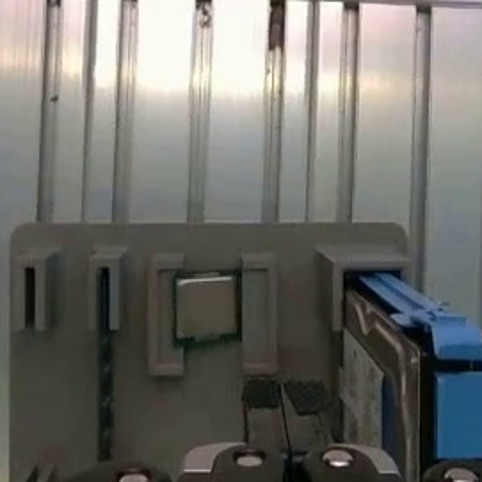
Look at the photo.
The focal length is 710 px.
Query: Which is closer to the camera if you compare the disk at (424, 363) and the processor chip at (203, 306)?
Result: disk
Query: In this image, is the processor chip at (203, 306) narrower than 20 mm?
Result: No.
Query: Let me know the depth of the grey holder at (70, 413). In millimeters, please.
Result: 362
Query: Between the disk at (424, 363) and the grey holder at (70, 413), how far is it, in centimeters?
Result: 21.3
